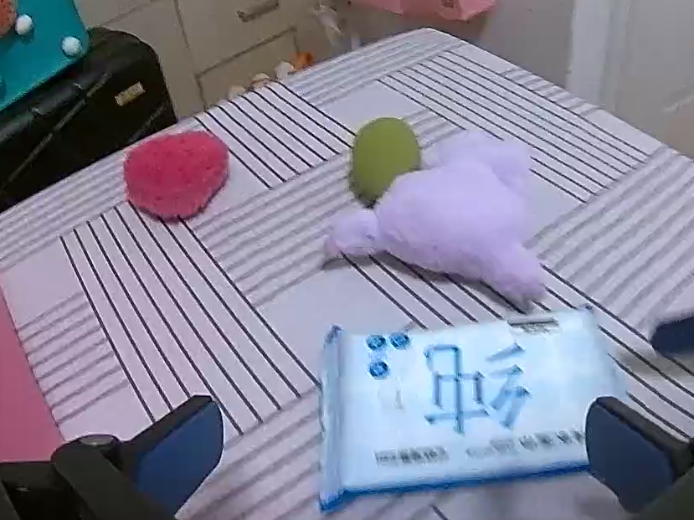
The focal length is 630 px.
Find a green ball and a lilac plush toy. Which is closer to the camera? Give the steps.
Green ball: pixel (385, 156), depth ≈ 34.1 cm
Lilac plush toy: pixel (459, 218), depth ≈ 29.3 cm
Compare the depths: 29.3 < 34.1
Closer to the camera: lilac plush toy
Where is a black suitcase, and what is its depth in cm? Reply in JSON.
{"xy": [72, 118], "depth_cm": 80.3}
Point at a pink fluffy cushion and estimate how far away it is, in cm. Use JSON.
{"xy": [175, 172], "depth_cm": 34.1}
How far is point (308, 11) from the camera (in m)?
1.26
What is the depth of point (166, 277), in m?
0.33
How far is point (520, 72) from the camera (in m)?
0.46
